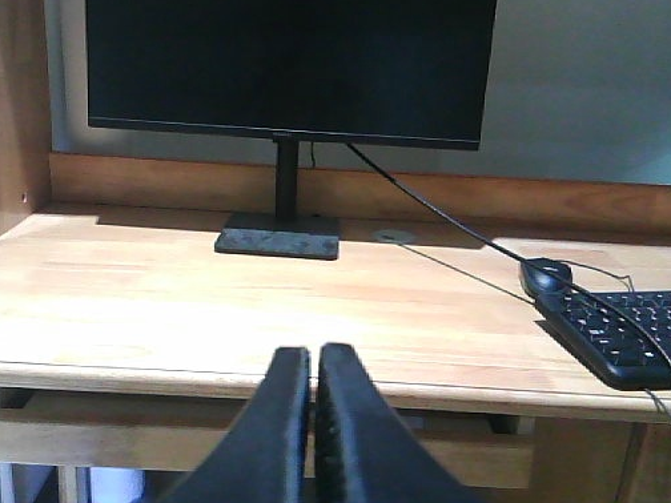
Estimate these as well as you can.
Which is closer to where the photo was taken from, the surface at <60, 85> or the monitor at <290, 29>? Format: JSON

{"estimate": "monitor at <290, 29>"}

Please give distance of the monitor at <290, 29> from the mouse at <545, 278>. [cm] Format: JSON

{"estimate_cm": 45.2}

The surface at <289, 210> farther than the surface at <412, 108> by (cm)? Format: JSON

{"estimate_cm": 13.8}

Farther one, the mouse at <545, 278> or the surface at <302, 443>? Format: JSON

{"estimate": "mouse at <545, 278>"}

